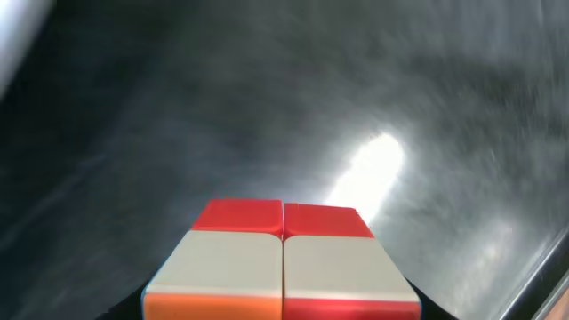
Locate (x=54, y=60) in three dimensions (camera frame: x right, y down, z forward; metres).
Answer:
(-0.174, -0.078, 0.220)

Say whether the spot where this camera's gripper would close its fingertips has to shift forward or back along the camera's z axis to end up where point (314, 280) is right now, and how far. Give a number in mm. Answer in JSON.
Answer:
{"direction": "back", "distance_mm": 37}

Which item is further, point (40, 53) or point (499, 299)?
point (499, 299)

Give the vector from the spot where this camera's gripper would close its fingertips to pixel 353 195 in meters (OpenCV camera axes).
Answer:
(0.057, -0.004, 0.139)

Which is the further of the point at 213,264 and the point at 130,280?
the point at 130,280

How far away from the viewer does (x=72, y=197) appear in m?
0.232

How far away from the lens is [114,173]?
232mm

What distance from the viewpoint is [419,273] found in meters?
0.246

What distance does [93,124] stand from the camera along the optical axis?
226mm

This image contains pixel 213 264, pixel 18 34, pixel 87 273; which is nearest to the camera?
pixel 213 264

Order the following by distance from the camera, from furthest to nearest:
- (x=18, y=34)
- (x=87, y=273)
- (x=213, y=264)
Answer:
(x=87, y=273) → (x=18, y=34) → (x=213, y=264)

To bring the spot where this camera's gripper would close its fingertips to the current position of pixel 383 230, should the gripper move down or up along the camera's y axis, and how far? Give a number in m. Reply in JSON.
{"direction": "down", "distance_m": 0.026}

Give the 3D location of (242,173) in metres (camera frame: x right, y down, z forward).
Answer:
(-0.033, 0.009, 0.235)

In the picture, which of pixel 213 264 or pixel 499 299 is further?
pixel 499 299

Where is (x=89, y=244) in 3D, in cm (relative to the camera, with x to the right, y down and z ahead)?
(-15.9, 6.7, 23.7)

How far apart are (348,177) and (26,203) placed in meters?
0.259

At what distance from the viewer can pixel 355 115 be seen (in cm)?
23.1

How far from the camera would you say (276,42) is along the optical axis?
22.4 cm

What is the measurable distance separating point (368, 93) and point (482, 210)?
137mm

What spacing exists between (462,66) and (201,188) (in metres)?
0.230

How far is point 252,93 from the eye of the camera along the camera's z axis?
22.8cm

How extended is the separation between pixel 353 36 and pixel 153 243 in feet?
0.758

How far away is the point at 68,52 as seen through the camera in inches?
8.64

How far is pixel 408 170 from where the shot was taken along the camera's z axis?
23.7cm

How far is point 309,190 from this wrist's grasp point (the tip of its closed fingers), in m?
0.140

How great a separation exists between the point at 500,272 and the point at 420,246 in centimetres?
7.4

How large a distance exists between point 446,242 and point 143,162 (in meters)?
0.259
